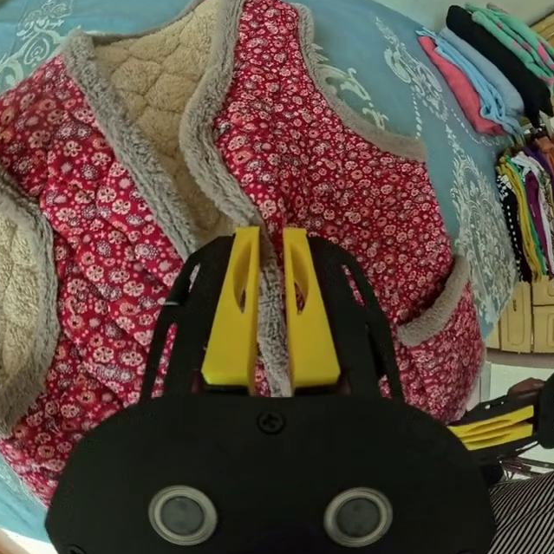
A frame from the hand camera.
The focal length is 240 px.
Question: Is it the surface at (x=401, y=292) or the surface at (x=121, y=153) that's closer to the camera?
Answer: the surface at (x=121, y=153)

